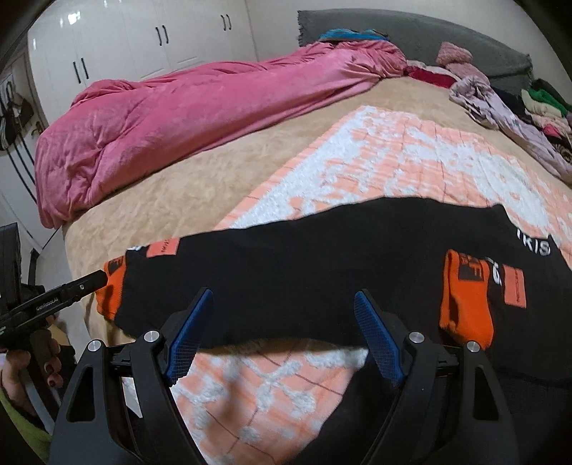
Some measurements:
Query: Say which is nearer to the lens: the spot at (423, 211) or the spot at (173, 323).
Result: the spot at (173, 323)
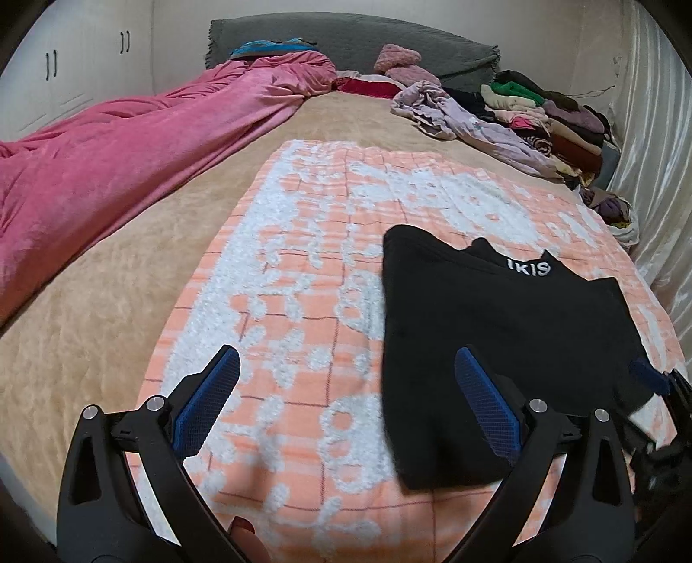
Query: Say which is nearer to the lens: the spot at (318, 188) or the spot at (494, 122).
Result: the spot at (318, 188)
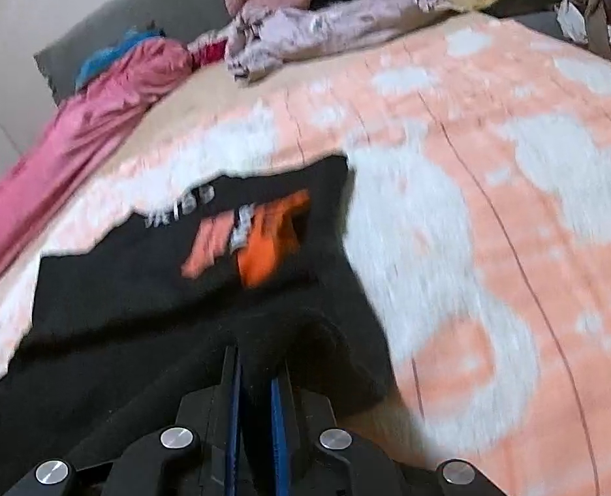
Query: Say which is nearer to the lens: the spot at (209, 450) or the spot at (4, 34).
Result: the spot at (209, 450)
